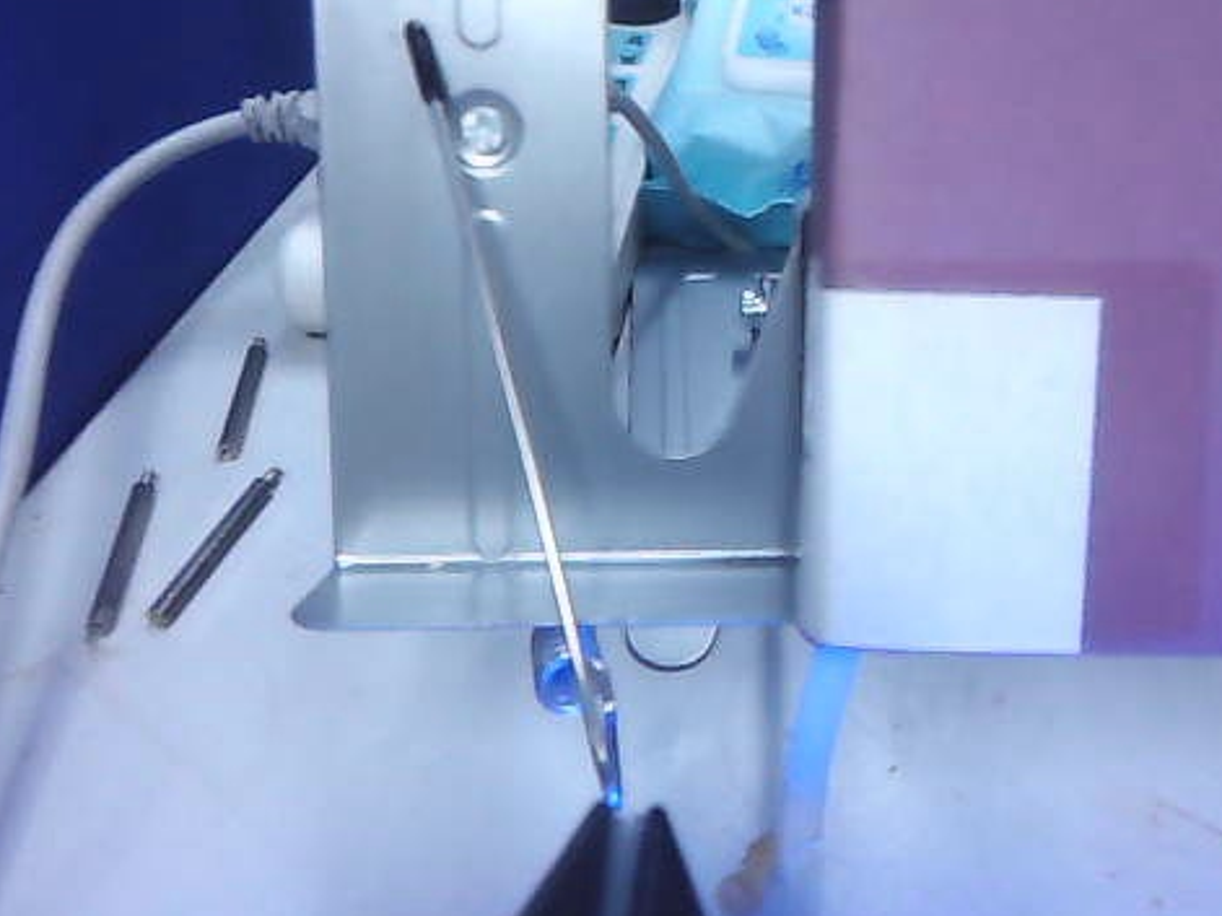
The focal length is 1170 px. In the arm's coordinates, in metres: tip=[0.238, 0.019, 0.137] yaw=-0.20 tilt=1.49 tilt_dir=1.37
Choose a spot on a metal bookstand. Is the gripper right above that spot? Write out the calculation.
Metal bookstand: at (452, 247)
Spot straight below the gripper: below the picture
Offset right in the picture: about -0.030 m
Offset up in the picture: about 0.078 m
Picture right, in the arm's axes = (cos(yaw), sin(yaw)) = (cos(-0.20), sin(-0.20)) = (0.980, -0.199)
Picture up, in the arm's axes = (-sin(yaw), cos(yaw)) = (0.199, 0.980)
Move = offset right * picture right + offset up * picture up = -0.030 * (0.980, -0.199) + 0.078 * (0.199, 0.980) = (-0.014, 0.082) m
New position = tip + move = (0.238, 0.019) + (-0.014, 0.082) = (0.224, 0.101) m
Length of the move = sqrt((-0.014)^2 + 0.082^2) = 0.083 m
Lined up (within 0.02 m)? 0.083 >= 0.02, so no
